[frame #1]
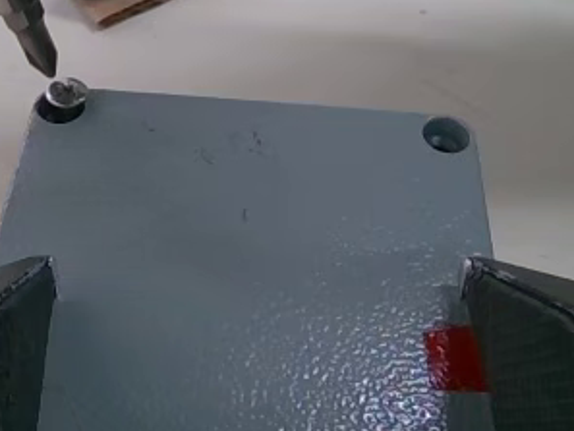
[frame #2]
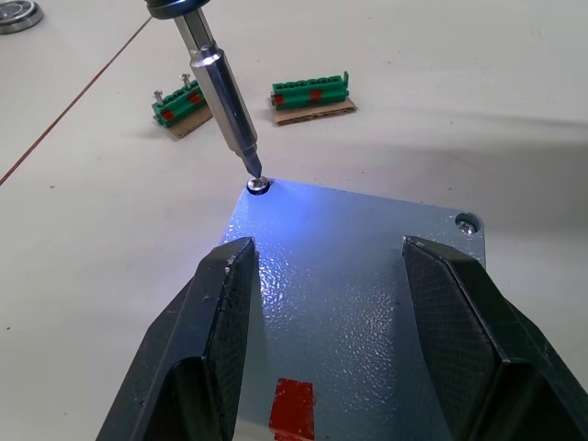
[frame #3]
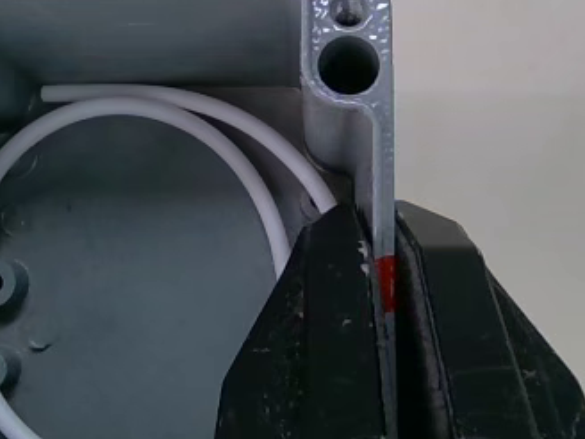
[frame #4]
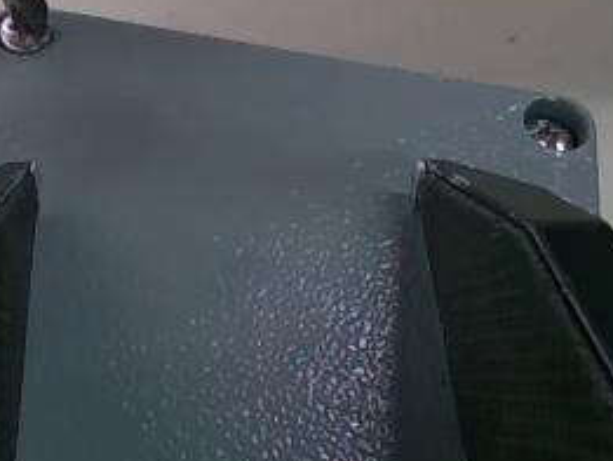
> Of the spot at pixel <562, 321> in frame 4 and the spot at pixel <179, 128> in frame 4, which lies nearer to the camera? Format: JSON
{"estimate": "spot at pixel <562, 321> in frame 4"}
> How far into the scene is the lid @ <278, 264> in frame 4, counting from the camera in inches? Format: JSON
{"estimate_in": 4.1}
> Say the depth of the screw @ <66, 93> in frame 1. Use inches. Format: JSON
{"estimate_in": 4.4}
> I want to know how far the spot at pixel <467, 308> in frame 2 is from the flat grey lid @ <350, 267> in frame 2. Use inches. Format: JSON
{"estimate_in": 1.5}
